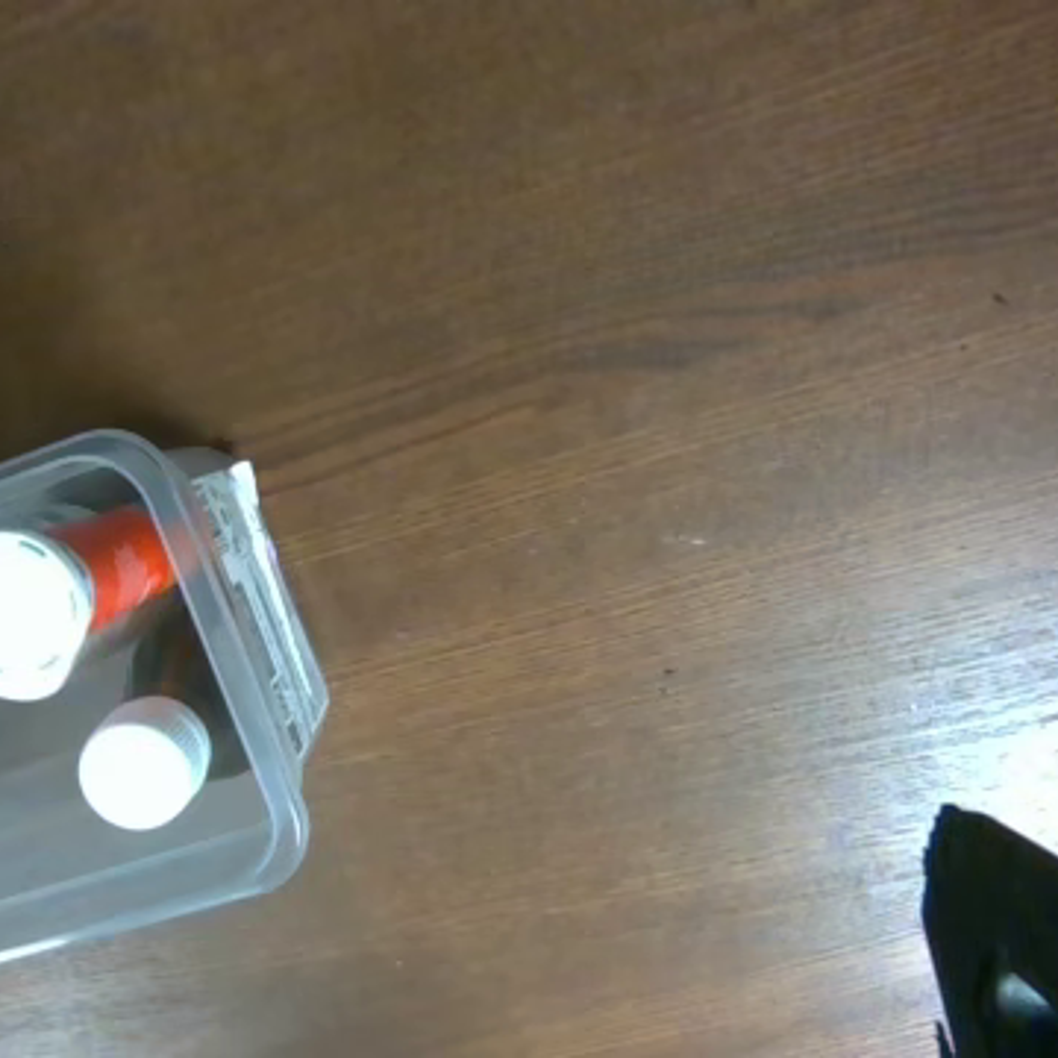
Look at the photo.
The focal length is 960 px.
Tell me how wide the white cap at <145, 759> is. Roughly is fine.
4cm wide.
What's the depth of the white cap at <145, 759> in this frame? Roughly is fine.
Maybe 24cm.
